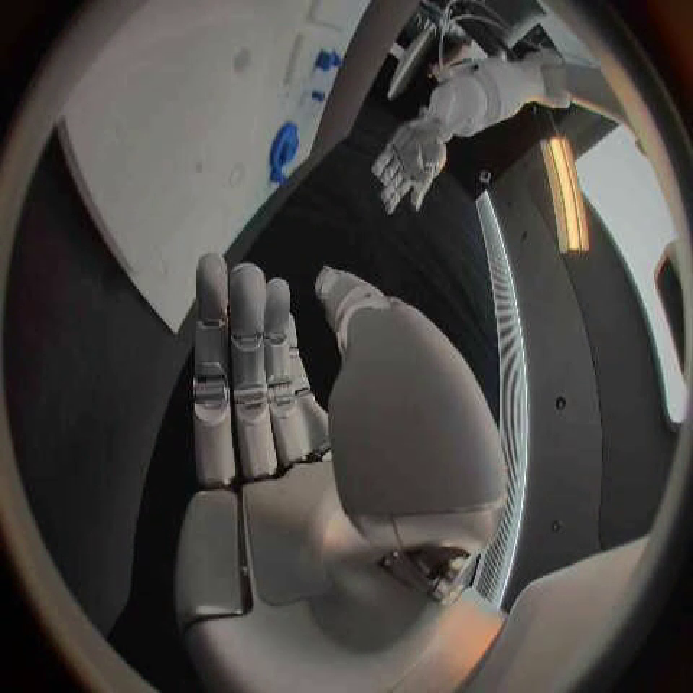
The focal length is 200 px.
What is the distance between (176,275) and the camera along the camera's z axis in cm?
16.0

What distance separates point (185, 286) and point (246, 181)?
13.2 cm

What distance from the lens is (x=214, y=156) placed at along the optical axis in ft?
0.399

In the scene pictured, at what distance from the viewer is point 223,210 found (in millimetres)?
189

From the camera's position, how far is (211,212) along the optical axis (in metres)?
0.170

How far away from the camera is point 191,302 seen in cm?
21.8

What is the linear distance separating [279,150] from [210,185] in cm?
12.4

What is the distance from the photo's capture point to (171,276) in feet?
0.495

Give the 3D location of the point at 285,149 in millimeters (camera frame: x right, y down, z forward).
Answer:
(-79, -225, 217)

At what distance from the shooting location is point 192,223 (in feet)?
0.483

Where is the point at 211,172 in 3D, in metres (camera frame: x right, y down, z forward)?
(-0.122, -0.132, 0.132)

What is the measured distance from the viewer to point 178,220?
0.124 metres

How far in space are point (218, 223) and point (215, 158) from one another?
81mm

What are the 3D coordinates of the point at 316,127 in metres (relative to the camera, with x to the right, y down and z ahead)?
(-0.049, -0.359, 0.302)

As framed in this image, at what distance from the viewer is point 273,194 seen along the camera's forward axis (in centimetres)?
31.4
